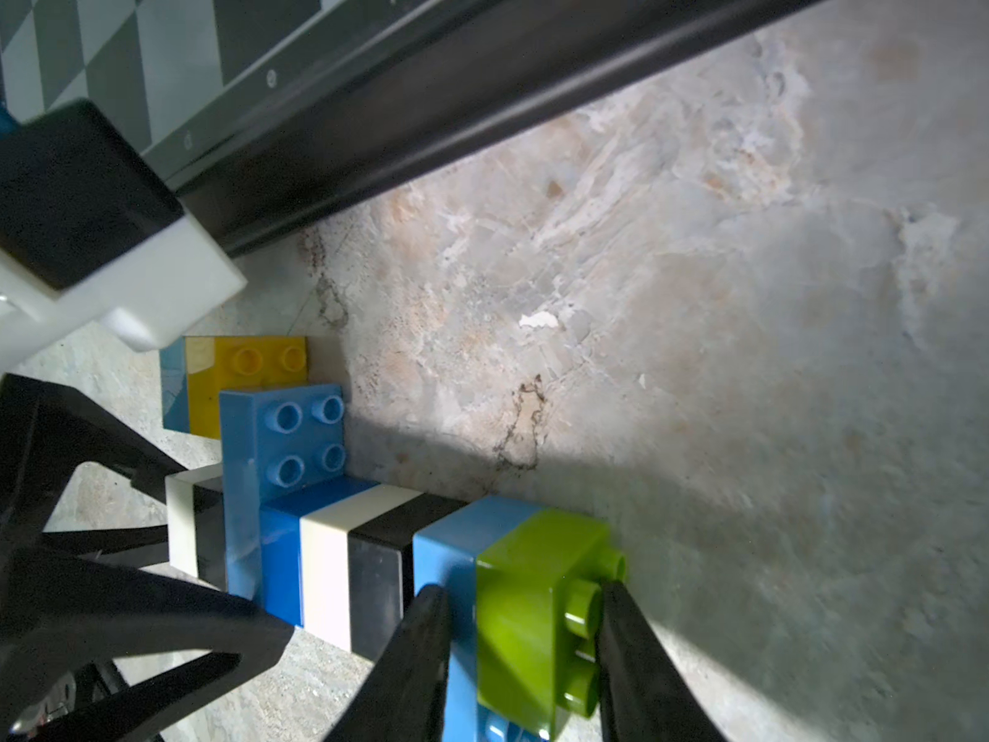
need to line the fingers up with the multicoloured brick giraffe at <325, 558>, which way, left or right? left
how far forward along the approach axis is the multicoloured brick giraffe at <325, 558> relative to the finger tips 1.4cm
